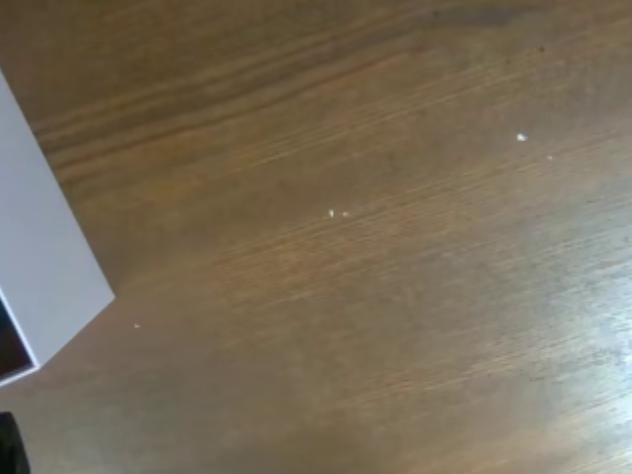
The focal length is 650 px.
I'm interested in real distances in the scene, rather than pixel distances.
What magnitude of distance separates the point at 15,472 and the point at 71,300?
9.36 inches

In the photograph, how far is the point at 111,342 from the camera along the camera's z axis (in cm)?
37.7

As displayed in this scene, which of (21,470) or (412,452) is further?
(412,452)

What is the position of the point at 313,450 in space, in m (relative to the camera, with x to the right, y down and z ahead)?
(-0.001, 0.125, 0.387)

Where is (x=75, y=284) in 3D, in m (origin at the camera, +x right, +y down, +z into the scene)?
(-0.121, 0.024, 0.334)

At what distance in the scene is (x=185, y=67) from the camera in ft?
1.110

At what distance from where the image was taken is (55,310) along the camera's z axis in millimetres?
305

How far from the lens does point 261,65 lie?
33.6 cm

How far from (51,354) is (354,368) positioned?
16.3cm

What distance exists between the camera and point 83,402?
0.387 meters

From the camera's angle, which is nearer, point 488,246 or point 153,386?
point 488,246

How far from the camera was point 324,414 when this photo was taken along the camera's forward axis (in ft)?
1.251

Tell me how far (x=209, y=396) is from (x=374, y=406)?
0.095m

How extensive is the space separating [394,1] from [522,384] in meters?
0.223

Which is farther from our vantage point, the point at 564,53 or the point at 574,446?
the point at 574,446

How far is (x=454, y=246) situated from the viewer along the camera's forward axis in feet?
1.161

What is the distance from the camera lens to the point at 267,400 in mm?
381

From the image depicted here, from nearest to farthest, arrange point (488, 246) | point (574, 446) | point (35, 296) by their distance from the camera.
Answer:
point (35, 296)
point (488, 246)
point (574, 446)

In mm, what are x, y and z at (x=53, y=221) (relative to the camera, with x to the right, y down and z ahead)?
(-133, -8, 335)

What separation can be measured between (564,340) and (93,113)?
0.286 m

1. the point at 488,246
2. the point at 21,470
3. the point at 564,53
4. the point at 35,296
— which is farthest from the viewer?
the point at 488,246

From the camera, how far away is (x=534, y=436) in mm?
378

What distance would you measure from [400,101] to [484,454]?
0.210m
